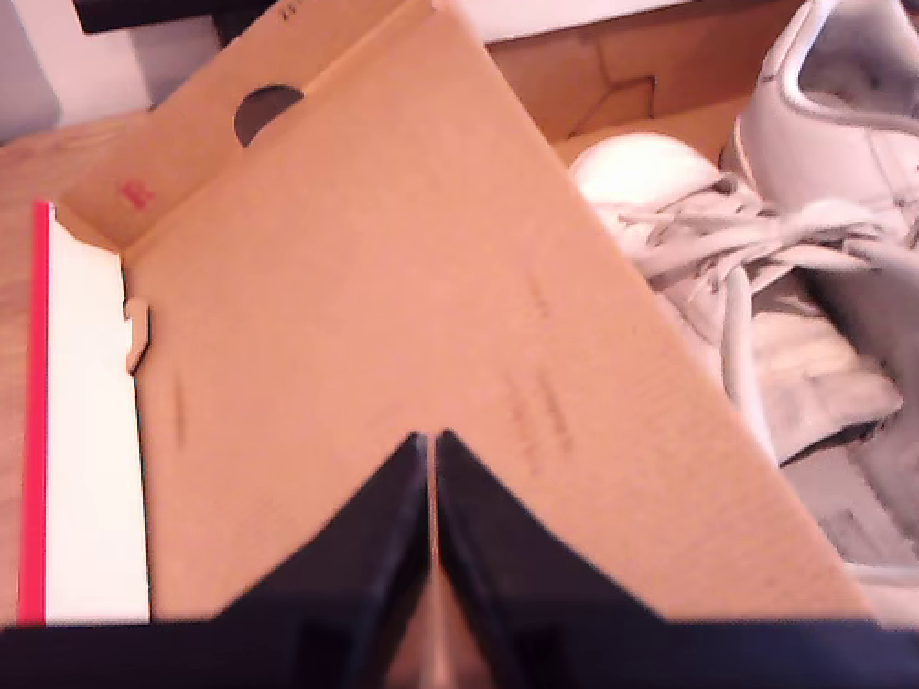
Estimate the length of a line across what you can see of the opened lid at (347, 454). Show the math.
True size ≈ 18.9 cm
Opposite edges: (153, 588), (627, 262)
Size in pixels = √((627 - 153)² + (588 - 262)²) = 575 px
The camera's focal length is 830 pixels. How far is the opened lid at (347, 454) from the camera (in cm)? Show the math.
Depth = focal length × true size / size in pixels = 830 × 18.9 / 575 = 27.3 cm
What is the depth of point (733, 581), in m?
0.182
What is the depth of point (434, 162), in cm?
30.4
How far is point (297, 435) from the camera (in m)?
0.275
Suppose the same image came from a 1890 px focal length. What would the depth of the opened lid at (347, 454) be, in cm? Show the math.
Depth = focal length × true size / size in pixels = 1890 × 18.9 / 575 = 62.1 cm
